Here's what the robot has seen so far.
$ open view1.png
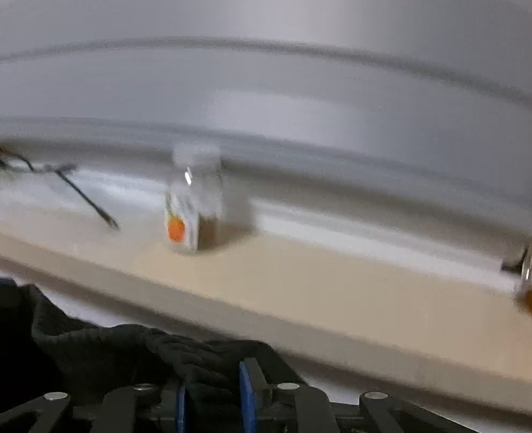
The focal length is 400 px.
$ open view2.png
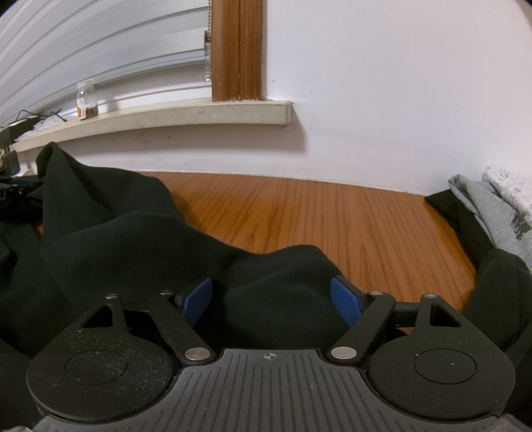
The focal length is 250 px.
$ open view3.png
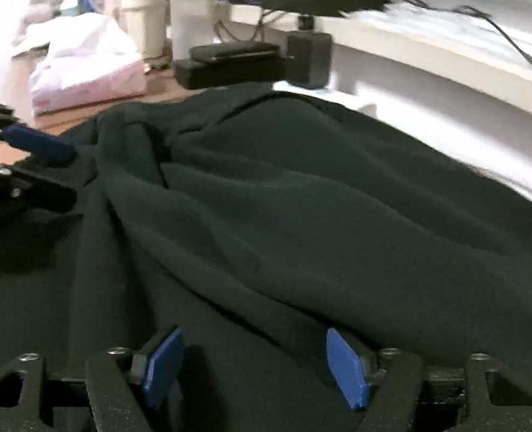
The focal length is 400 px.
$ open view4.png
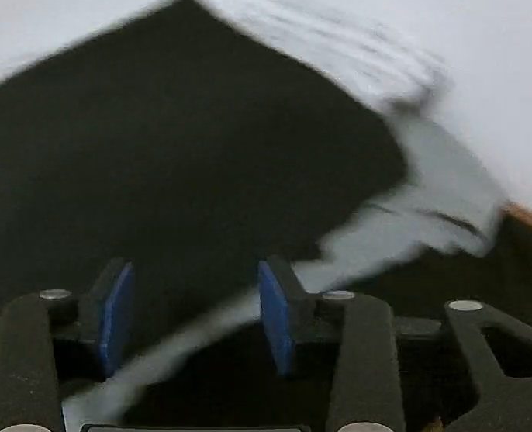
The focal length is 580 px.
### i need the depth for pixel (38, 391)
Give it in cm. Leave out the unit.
6.7

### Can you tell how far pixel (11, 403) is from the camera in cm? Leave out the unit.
6.4

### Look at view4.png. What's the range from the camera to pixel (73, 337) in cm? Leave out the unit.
9.2

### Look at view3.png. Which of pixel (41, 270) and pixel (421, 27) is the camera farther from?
pixel (421, 27)

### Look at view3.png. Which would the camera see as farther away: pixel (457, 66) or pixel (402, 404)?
pixel (457, 66)

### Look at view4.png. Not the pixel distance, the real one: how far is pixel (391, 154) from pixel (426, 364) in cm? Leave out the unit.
23.4

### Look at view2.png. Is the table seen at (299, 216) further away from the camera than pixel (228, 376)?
Yes

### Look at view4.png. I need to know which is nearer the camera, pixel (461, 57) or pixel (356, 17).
pixel (461, 57)

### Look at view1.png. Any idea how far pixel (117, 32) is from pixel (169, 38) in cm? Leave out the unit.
6.3

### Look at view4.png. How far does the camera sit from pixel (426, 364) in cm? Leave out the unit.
9.4

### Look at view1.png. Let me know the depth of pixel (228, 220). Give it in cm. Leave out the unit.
41.1

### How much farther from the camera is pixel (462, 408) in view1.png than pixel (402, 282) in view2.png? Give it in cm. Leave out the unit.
8.3

